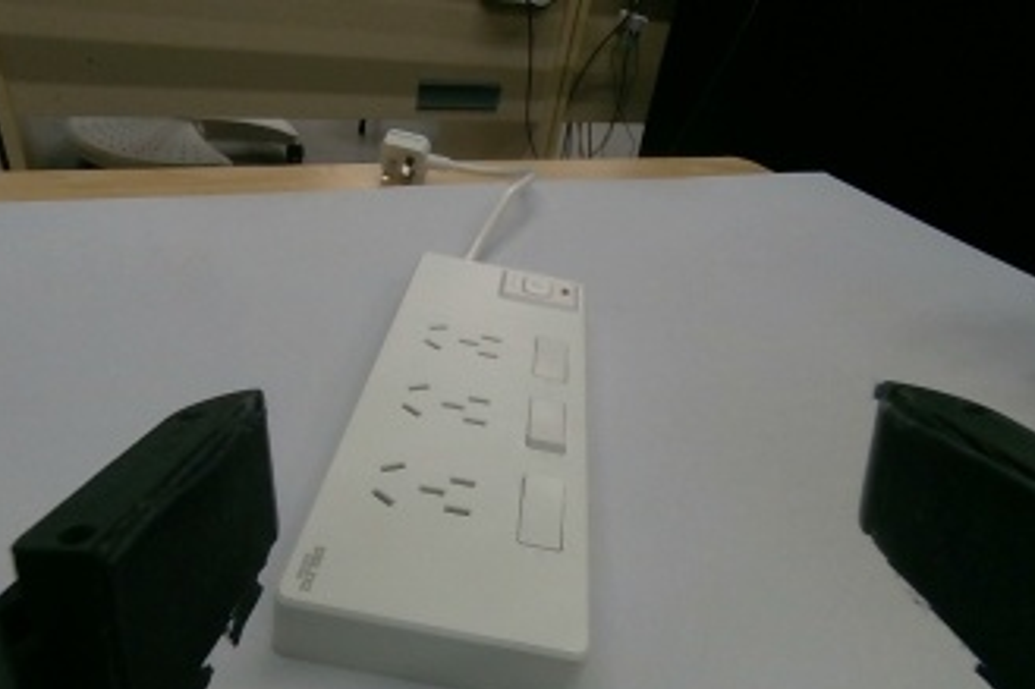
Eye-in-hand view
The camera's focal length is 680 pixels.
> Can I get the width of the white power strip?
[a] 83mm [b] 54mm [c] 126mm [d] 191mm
[a] 83mm
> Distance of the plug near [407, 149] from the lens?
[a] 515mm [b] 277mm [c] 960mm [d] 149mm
[a] 515mm
